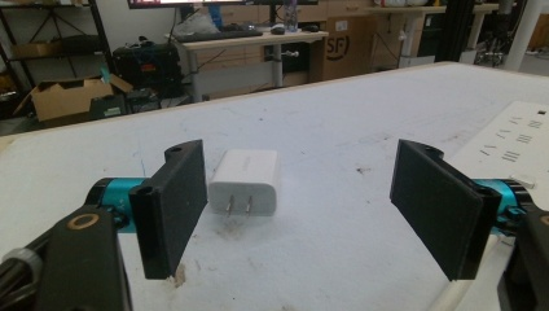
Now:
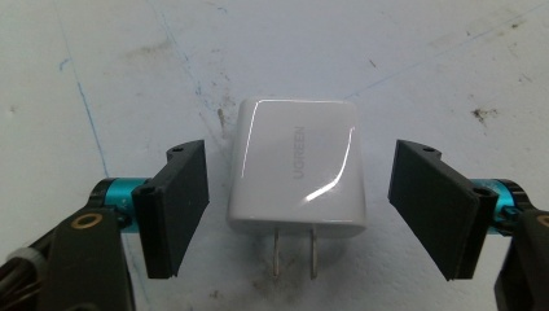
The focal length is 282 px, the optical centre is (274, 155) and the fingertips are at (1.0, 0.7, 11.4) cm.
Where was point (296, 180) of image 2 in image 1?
[243, 170]
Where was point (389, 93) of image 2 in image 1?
[309, 163]
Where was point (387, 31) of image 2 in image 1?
[313, 141]
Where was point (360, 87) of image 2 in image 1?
[294, 161]
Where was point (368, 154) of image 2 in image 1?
[290, 184]
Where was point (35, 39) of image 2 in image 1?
[123, 145]
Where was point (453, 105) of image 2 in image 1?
[346, 167]
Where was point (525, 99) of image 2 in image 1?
[387, 164]
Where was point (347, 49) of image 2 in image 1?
[289, 147]
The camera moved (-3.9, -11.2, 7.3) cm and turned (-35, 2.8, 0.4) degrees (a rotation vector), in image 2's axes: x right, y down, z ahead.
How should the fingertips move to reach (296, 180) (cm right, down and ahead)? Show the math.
In image 1: (243, 170)
Lens distortion: small
Corrected for the turn = (243, 170) rotated by (35, -2.8, -0.4) degrees = (221, -21)
Parallax in y = -21 − 180 = -201 px
Pixels from centre = -21 − 155 = -176 px
Depth = (focal length × move down − pixels from centre × move ahead) / parallax = (282 × (-11.2) − (-176) × 7.3) / (-201) = (-3158.4 − (-1284.8)) / (-201) = -1873.6 / (-201) = 9.3 cm
Right of the camera = (x − centre x) × depth / focal length = (296 − 274) × 9.3 / 282 = 0.7 cm
Down from the camera = (y − centre y) × depth / focal length = (180 − 155) × 9.3 / 282 = 0.8 cm
From the fingertips = (right, down, depth) − fingertips = (0.7, 0.8, 9.3) − (1.0, 0.7, 11.4) = (-0.3, 0.1, -2.1) cm
Between the fingers? yes
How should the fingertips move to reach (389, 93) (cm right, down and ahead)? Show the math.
In image 1: (309, 163)
Lens distortion: small
Corrected for the turn = (309, 163) rotated by (35, -2.8, -0.4) degrees = (299, -31)
Parallax in y = -31 − 93 = -124 px
Pixels from centre = -31 − 155 = -186 px
Depth = (focal length × move down − pixels from centre × move ahead) / parallax = (282 × (-11.2) − (-186) × 7.3) / (-124) = (-3158.4 − (-1357.8)) / (-124) = -1800.6 / (-124) = 14.5 cm
Right of the camera = (x − centre x) × depth / focal length = (389 − 274) × 14.5 / 282 = 5.9 cm
Down from the camera = (y − centre y) × depth / focal length = (93 − 155) × 14.5 / 282 = -3.2 cm
From the fingertips = (right, down, depth) − fingertips = (5.9, -3.2, 14.5) − (1.0, 0.7, 11.4) = (4.9, -3.9, 3.1) cm
Between the fingers? no
